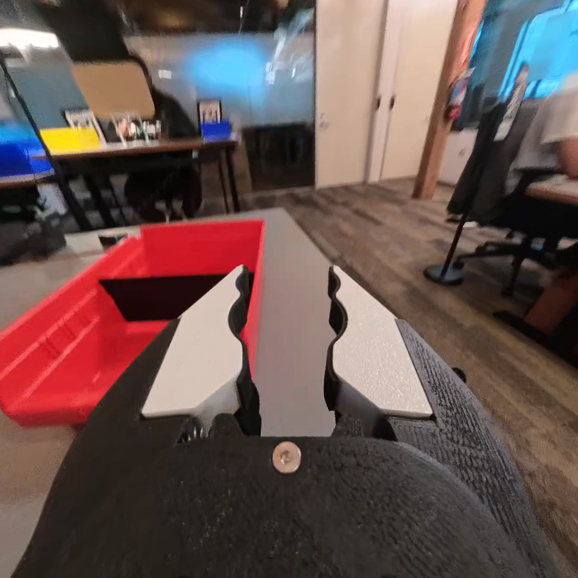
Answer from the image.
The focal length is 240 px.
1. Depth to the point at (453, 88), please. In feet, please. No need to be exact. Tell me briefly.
The distance from the camera to the point at (453, 88) is 8 feet.
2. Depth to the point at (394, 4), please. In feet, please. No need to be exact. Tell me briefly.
The distance from the camera to the point at (394, 4) is 10 feet.
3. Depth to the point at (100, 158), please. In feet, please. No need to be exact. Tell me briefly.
The distance from the camera to the point at (100, 158) is 5 feet.
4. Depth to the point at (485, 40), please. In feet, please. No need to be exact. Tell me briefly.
The distance from the camera to the point at (485, 40) is 11 feet.
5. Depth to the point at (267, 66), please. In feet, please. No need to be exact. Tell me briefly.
The distance from the camera to the point at (267, 66) is 10 feet.
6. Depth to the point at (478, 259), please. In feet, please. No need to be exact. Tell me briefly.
The distance from the camera to the point at (478, 259) is 6 feet.
